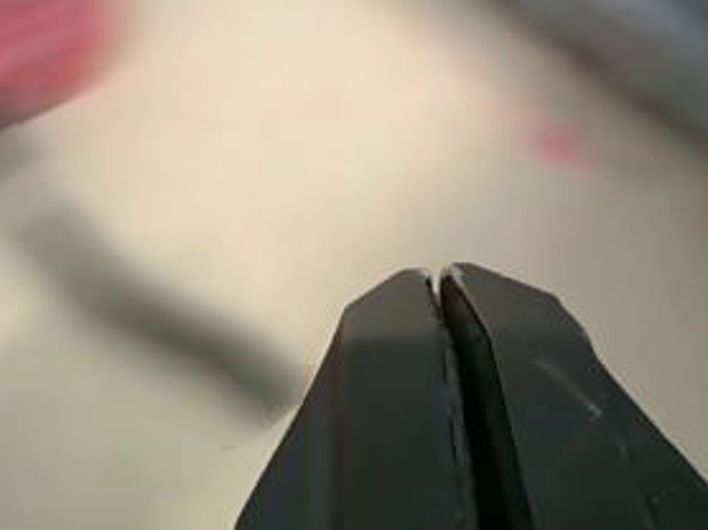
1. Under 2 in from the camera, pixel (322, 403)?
No
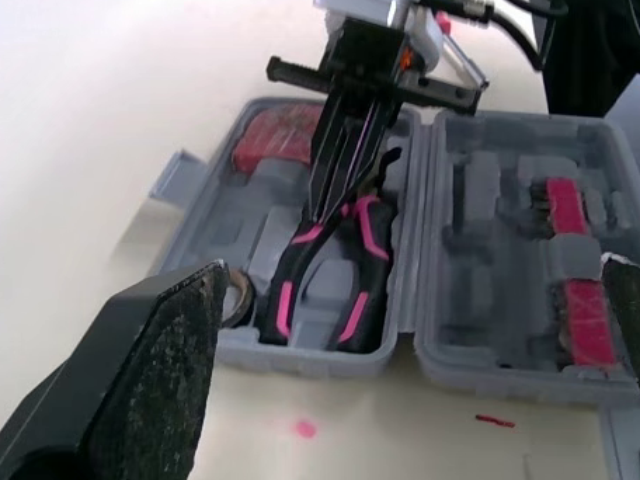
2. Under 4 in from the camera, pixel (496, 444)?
No
